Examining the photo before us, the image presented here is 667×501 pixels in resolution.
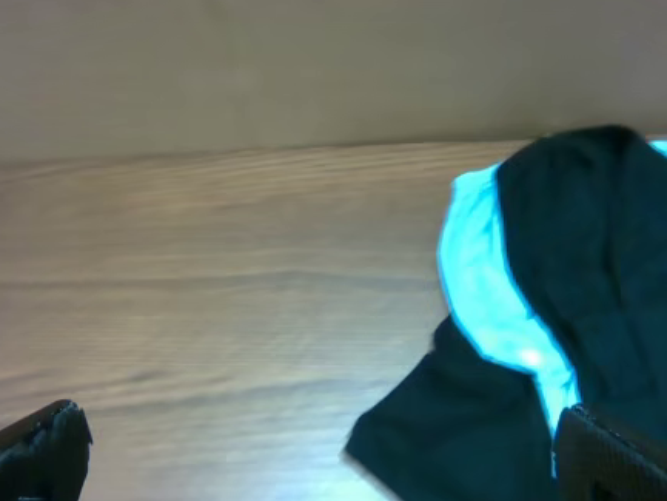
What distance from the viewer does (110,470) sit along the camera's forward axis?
1.296 feet

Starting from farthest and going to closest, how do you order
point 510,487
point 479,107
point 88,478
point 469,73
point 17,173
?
1. point 17,173
2. point 479,107
3. point 469,73
4. point 88,478
5. point 510,487

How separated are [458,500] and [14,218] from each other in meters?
0.527

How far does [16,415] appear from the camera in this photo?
0.427 m

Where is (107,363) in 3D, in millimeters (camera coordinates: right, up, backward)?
(-204, -101, -444)

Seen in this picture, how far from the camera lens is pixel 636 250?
1.315ft

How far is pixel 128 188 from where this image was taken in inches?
21.62

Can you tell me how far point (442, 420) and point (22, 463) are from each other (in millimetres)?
350

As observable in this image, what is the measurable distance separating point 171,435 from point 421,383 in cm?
20.7

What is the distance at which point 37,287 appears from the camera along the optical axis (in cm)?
49.3

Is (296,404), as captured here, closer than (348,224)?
Yes

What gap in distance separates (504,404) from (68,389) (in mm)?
367

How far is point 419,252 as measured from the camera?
0.469 meters

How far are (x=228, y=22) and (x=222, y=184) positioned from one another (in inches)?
7.00

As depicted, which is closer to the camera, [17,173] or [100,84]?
[100,84]

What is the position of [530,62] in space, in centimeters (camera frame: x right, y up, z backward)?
(17.5, 16.7, -44.4)

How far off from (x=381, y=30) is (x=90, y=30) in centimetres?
24.6

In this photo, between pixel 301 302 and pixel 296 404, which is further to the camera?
pixel 301 302

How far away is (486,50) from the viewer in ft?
1.416

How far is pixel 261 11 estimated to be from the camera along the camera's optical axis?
398 millimetres

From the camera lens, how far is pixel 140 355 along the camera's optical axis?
0.444 metres

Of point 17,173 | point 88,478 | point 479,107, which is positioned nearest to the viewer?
point 88,478

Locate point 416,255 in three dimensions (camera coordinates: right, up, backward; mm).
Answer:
(77, -4, -467)
